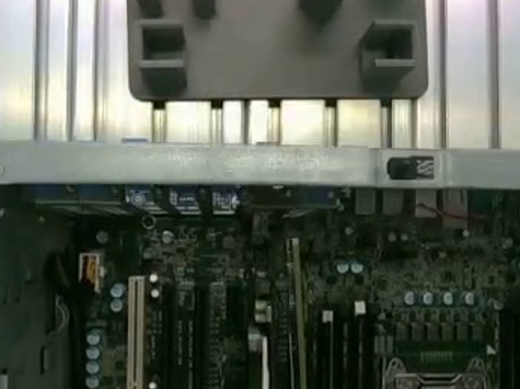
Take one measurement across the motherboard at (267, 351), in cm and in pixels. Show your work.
Real span ≈ 27.5 cm
Edge pixels: (85, 351), (501, 351)
Apparent span = 501 − 85 = 416 px
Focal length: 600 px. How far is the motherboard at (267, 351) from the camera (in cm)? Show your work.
Distance = focal length × real span / apparent span = 600 × 27.5 / 416 = 39.7 cm
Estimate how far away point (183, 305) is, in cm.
38.6
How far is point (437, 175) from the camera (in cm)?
24.9
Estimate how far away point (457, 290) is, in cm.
40.3
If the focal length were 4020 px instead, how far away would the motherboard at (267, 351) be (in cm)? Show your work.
Distance = focal length × real span / apparent span = 4020 × 27.5 / 416 = 265.7 cm
